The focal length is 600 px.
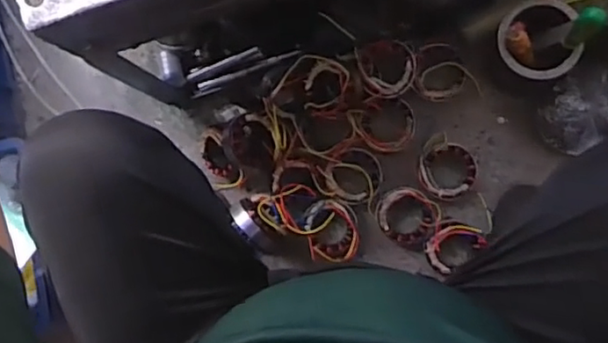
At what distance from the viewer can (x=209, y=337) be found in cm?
47.9

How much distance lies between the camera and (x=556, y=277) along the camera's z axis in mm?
535

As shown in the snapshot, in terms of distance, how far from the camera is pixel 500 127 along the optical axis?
955 millimetres

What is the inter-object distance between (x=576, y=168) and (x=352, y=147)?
1.443ft

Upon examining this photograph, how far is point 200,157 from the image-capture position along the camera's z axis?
1000 millimetres

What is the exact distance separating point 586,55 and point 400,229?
36.9 cm

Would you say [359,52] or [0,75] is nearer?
[359,52]

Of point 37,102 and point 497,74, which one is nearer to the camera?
point 497,74

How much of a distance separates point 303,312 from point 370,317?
0.053 m

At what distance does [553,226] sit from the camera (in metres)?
0.529

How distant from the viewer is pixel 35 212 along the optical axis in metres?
0.572

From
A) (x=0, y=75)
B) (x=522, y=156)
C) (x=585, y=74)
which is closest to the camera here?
(x=585, y=74)

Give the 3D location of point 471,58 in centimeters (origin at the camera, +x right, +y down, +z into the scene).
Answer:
(26.6, -17.9, 96.0)

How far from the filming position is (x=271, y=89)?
938 millimetres

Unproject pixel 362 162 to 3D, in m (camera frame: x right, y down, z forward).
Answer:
(0.093, -0.015, 0.964)

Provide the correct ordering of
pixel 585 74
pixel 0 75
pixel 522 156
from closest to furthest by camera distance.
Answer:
pixel 585 74 < pixel 522 156 < pixel 0 75

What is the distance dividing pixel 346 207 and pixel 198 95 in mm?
307

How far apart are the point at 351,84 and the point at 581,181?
416 mm

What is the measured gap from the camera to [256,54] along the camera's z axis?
3.099ft

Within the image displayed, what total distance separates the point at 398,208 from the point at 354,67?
236 millimetres

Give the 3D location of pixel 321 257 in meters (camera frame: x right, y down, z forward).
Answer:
(0.026, 0.131, 0.923)

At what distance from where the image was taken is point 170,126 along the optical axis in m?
1.039

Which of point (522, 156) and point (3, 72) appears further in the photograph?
point (3, 72)
